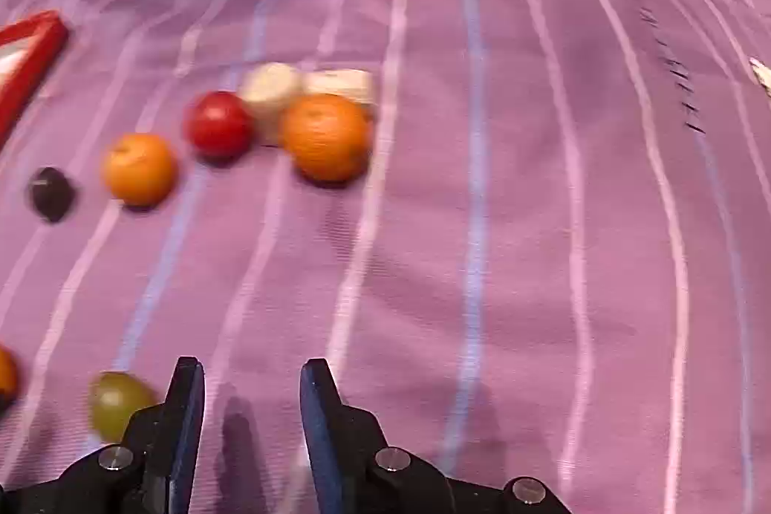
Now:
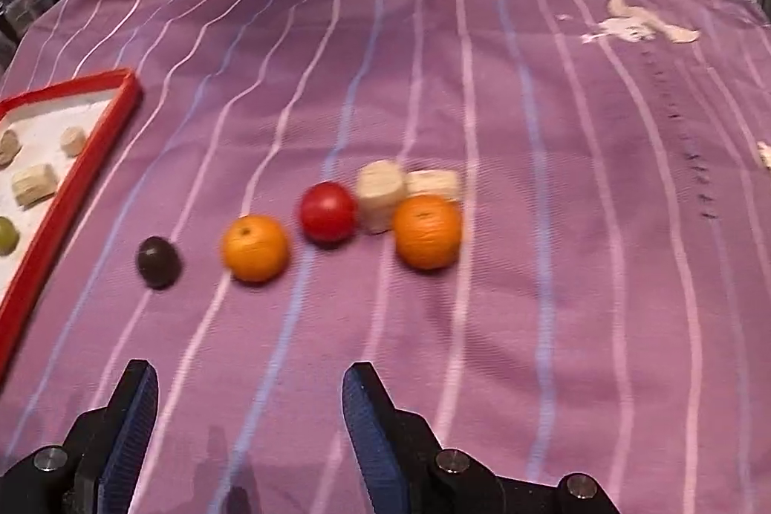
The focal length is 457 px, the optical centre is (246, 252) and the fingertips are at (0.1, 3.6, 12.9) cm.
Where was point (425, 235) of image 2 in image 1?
[315, 138]
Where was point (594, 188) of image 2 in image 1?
[546, 90]
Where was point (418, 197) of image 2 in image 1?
[312, 98]
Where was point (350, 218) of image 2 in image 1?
[240, 128]
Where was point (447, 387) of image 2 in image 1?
[340, 319]
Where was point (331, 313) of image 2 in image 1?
[215, 235]
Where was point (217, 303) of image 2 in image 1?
[103, 232]
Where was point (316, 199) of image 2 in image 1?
[202, 110]
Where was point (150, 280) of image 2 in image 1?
[44, 214]
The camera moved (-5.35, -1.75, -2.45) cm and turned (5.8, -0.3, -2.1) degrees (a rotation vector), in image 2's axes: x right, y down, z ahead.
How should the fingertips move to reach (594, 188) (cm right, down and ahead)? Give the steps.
Same point in image 1: (546, 90)
Lens distortion: too large to triangulate
Depth ≈ 20.5 cm
Right of the camera ≈ 20.1 cm
Down from the camera ≈ -3.7 cm
From the fingertips = (right, down, depth) - fingertips = (20.1, -3.7, 20.5) - (0.1, 3.6, 12.9) = (20.0, -7.3, 7.6) cm
Between the fingers? no
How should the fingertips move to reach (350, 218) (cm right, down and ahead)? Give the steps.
Same point in image 1: (240, 128)
Lens distortion: small
Without the rotation = (240, 128) rotated by (-5.8, 0.3, 2.1) degrees = (246, 176)
Disparity in x = 246 - 350 = -104 px
Pixels from centre = 246 - 246 = 0 px
Depth = (focal length × move right - pixels from centre × move ahead) / disparity = (457 × (-5.35) - 0 × (-2.45)) / (-104) = (-2444.95 - 0) / (-104) = -2444.95 / (-104) = 23.5 cm
Right of the camera ≈ 5.5 cm
Down from the camera ≈ -1.8 cm
From the fingertips = (right, down, depth) - fingertips = (5.5, -1.8, 23.5) - (0.1, 3.6, 12.9) = (5.4, -5.4, 10.6) cm
Between the fingers? no
